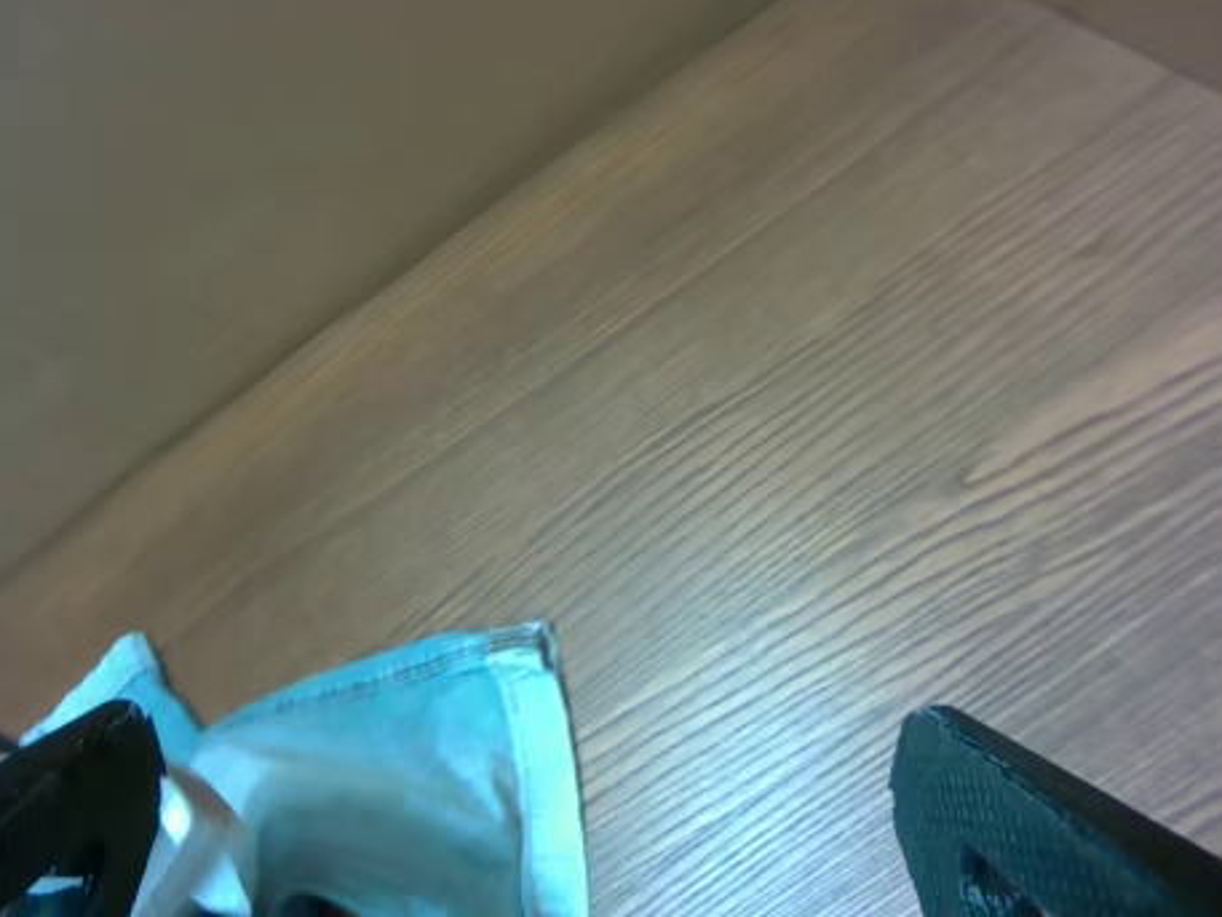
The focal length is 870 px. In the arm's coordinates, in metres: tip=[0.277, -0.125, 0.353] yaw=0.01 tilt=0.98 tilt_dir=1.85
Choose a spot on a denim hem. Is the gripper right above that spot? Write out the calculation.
Denim hem: at (453, 731)
Spot straight below the gripper: (823, 863)
Error right in the picture ≈ -0.190 m
Error up in the picture ≈ 0.069 m
Picture right, in the arm's axes = (cos(yaw), sin(yaw)) = (cos(0.01), sin(0.01)) = (1.000, 0.010)
Picture up, in the arm's axes = (-sin(yaw), cos(yaw)) = (-0.010, 1.000)
Move = error right × picture right + error up × picture up = -0.190 × (1.000, 0.010) + 0.069 × (-0.010, 1.000) = (-0.191, 0.067) m
Goal = tip + move = (0.277, -0.125) + (-0.191, 0.067) = (0.086, -0.058) m
Distance to move = √((-0.191)² + 0.067²) = 0.202 m
Lined up (within 0.02 m)? 0.202 ≥ 0.02, so no
